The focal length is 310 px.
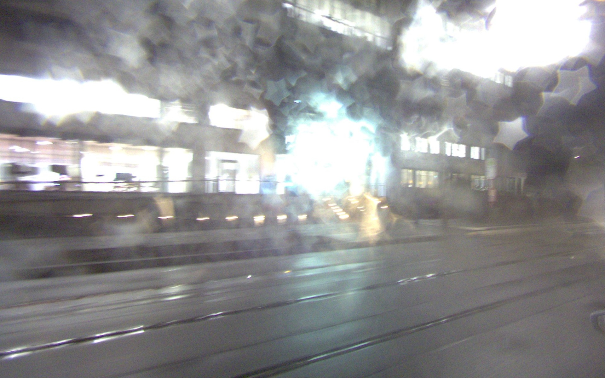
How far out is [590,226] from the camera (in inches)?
671

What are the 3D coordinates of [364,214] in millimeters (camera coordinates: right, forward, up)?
(3593, 18592, -1327)

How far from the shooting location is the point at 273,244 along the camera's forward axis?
9031 mm

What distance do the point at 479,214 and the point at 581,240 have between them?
468 inches

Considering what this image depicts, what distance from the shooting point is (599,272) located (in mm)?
6473

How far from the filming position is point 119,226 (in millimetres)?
11172

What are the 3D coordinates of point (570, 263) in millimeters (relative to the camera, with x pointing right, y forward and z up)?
(6183, 7210, -1606)

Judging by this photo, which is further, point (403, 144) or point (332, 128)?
point (403, 144)

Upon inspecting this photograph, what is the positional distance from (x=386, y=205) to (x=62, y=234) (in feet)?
56.6

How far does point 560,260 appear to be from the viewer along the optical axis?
7.48m

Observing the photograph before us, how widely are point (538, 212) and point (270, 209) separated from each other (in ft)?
79.9

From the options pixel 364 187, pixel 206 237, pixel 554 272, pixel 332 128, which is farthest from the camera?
pixel 332 128

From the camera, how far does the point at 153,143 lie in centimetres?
1876

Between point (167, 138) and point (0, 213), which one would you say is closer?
point (0, 213)

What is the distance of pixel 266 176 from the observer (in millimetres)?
22453

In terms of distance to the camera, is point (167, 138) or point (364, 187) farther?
point (364, 187)

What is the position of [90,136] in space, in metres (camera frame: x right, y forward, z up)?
(-11.82, 17.10, 2.91)

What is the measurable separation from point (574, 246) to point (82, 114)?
2261 centimetres

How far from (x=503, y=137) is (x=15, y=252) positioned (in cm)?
4499

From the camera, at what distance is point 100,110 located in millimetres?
17457

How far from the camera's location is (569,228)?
50.4 ft

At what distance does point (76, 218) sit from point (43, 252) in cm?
494

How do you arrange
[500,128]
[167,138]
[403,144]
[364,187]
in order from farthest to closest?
[500,128]
[403,144]
[364,187]
[167,138]
